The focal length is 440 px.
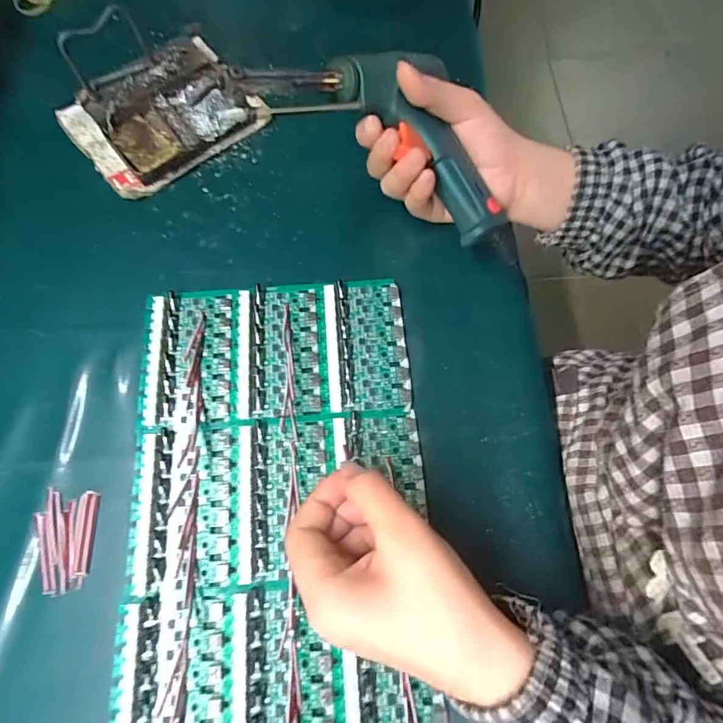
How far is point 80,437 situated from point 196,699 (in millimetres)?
178

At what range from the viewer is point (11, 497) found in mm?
287

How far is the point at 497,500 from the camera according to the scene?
0.287 meters

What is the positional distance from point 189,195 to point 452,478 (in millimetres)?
303

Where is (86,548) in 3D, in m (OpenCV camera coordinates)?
(-0.174, 0.118, 0.276)

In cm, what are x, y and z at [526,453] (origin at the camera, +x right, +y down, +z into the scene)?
(11.1, 6.2, 29.6)

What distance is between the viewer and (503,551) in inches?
10.92

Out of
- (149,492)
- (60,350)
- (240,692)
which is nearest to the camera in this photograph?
(240,692)

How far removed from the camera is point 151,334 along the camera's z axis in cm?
31.3

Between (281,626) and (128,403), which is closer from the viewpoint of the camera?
(281,626)

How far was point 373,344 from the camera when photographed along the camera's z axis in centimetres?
32.0

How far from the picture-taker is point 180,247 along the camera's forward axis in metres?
0.346

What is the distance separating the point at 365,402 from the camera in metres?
0.306

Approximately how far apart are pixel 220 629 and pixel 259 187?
0.322 meters

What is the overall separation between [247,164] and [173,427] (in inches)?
8.98

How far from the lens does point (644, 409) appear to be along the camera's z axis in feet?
0.777

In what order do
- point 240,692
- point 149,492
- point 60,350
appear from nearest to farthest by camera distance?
point 240,692 < point 149,492 < point 60,350

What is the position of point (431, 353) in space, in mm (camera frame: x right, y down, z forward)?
(51, -6, 319)

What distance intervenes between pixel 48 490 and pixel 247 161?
0.291m

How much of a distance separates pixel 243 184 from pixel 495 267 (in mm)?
216

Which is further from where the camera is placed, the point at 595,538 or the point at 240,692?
the point at 595,538

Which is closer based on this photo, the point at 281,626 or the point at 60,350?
the point at 281,626

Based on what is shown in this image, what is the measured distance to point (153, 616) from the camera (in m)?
0.261
